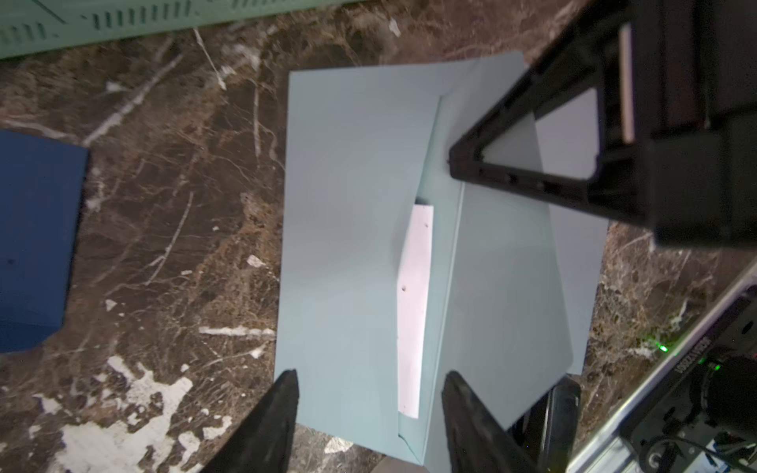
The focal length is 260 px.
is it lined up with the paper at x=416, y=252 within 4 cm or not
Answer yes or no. Yes
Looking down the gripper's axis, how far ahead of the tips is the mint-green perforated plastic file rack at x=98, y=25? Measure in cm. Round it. About 13 cm
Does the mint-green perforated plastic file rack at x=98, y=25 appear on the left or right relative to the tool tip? Left
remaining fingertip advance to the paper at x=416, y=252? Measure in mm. About 63 mm
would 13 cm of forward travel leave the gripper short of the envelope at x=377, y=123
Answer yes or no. No
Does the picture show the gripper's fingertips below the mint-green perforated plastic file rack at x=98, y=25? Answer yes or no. Yes
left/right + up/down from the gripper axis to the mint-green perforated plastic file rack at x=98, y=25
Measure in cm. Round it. Left 16 cm / up 12 cm
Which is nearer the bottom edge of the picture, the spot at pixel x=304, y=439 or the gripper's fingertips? The spot at pixel x=304, y=439
